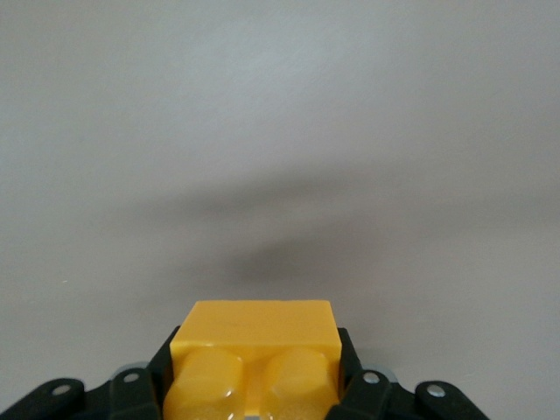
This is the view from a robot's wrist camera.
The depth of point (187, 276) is 34.7 cm.
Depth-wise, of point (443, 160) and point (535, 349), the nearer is point (443, 160).
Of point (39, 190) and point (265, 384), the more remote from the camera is point (39, 190).
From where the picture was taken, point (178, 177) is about 32.1 cm away.
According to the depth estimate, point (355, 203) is 33.8 cm from the camera.
